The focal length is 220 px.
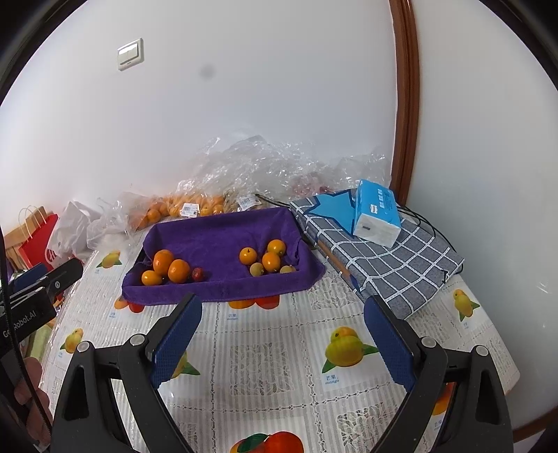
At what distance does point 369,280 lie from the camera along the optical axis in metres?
0.29

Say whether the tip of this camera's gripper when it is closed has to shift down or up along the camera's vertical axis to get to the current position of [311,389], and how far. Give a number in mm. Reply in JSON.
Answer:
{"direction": "down", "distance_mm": 148}

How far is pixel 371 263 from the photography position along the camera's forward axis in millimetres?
342

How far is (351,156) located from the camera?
60.5 cm

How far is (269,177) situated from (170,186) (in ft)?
1.02

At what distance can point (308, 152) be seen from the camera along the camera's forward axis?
56.8cm

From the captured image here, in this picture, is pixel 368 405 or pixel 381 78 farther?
pixel 381 78

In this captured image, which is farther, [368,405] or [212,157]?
[212,157]

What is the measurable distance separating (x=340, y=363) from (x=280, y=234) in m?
0.28

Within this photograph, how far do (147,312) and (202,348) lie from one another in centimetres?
13.4

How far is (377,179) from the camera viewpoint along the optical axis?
605 millimetres

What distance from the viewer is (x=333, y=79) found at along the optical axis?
469 millimetres

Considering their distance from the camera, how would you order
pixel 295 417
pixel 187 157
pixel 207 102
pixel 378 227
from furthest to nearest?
pixel 187 157 → pixel 207 102 → pixel 378 227 → pixel 295 417

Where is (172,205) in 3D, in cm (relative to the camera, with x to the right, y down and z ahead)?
(-31.6, -9.2, 55.1)

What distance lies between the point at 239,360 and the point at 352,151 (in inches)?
24.12

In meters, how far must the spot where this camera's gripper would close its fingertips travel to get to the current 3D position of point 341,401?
0.19

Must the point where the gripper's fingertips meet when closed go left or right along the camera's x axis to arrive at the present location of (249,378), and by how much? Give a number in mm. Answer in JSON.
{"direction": "left", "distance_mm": 43}

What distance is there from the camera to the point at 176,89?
432mm

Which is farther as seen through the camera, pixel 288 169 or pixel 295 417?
pixel 288 169

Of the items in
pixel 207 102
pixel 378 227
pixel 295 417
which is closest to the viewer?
pixel 295 417

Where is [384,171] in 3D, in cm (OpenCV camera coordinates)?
(32.8, -21.4, 61.8)

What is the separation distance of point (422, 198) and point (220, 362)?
68.1 cm

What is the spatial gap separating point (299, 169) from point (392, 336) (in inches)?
21.34

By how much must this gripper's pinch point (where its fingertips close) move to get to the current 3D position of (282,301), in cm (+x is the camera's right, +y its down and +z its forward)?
(-0.3, 6.4, 20.0)

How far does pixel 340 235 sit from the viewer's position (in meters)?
0.39

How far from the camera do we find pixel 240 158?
55.6 centimetres

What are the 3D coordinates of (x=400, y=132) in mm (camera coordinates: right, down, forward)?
(367, -328, 542)
